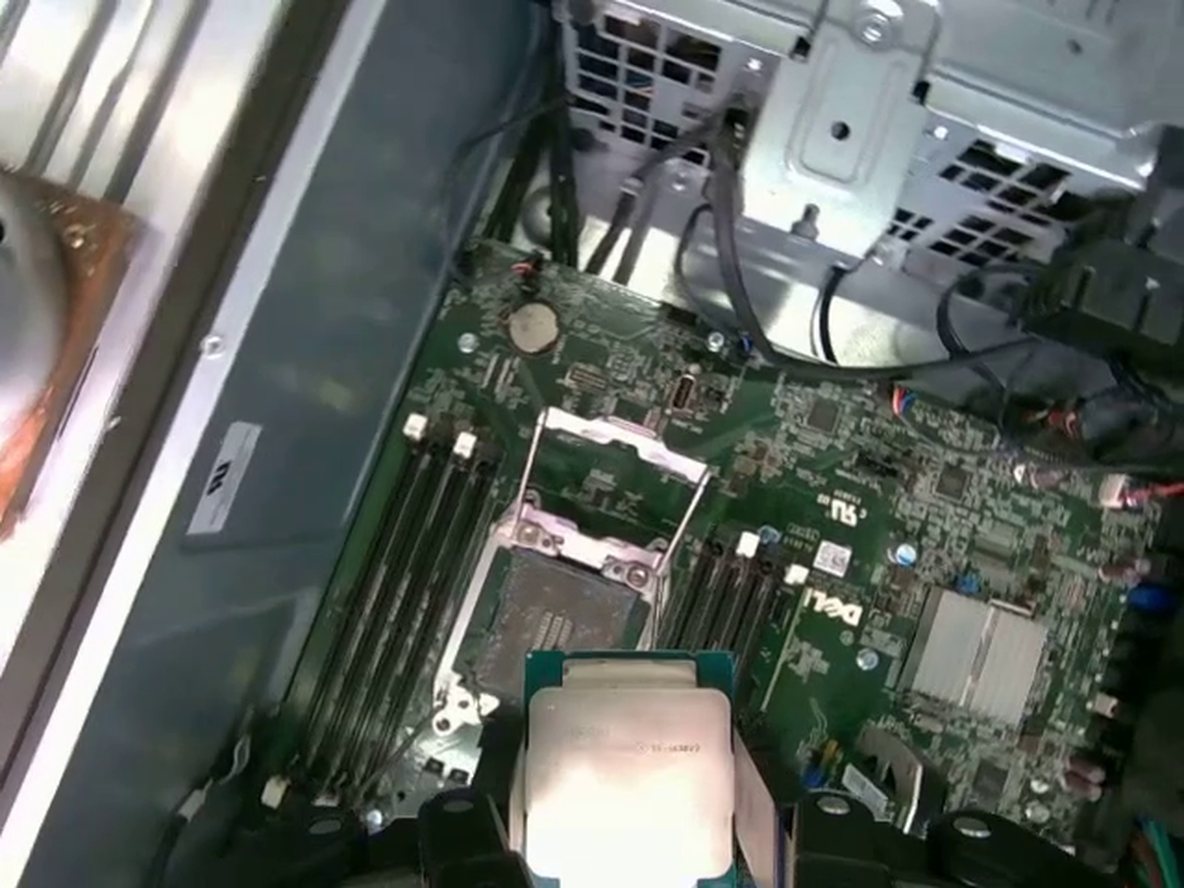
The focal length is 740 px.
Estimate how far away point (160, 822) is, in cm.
22.9
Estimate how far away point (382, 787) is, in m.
0.287
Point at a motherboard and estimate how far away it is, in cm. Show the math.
Position in the image: (602, 480)
Endpoints: (363, 499), (1071, 760)
Apparent size = √((1071 - 363)² + (760 - 499)²) = 755 px
Real size ≈ 30.0 cm
Depth = focal length × real size / apparent size = 740 × 30.0 / 755 = 29.4 cm
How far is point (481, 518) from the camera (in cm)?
29.4
